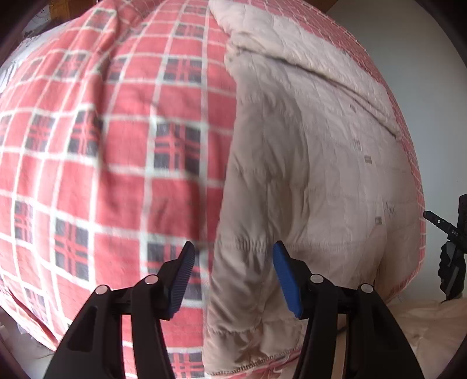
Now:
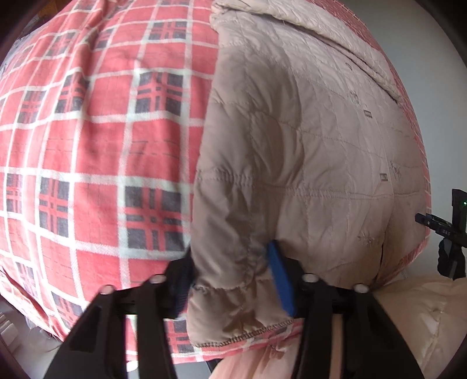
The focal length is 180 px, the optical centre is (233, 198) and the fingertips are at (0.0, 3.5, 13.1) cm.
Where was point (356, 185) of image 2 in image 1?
[353, 235]
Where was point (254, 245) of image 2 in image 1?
[263, 297]
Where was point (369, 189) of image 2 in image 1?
[364, 235]
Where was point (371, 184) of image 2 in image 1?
[366, 230]
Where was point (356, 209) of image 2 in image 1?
[351, 256]
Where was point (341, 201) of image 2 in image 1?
[339, 251]
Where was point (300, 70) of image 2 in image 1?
[310, 124]
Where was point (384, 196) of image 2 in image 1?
[377, 239]
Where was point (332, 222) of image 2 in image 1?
[329, 270]
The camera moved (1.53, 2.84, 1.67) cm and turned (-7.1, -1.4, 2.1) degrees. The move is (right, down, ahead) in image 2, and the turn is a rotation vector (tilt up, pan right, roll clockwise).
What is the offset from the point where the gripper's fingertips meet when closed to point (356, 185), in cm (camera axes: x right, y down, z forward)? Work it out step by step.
Match in image 1: (353, 235)
Lens distortion: too large to triangulate
Depth ≈ 15.2 cm
Right of the camera ≈ 12.6 cm
Down from the camera ≈ -1.3 cm
Offset = (right, down, depth) - fingertips = (12.6, -1.3, 15.2) - (0.0, 3.5, 13.1) = (12.6, -4.8, 2.1) cm
If I closed now, would that point be between the fingertips? no
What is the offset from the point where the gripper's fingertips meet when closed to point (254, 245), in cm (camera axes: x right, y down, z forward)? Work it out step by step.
Match in image 1: (263, 297)
Lens distortion: too large to triangulate
Depth ≈ 11.2 cm
Right of the camera ≈ 1.3 cm
Down from the camera ≈ 3.1 cm
Offset = (right, down, depth) - fingertips = (1.3, 3.1, 11.2) - (0.0, 3.5, 13.1) = (1.3, -0.4, -1.9) cm
If I closed now, would that point be between the fingertips? yes
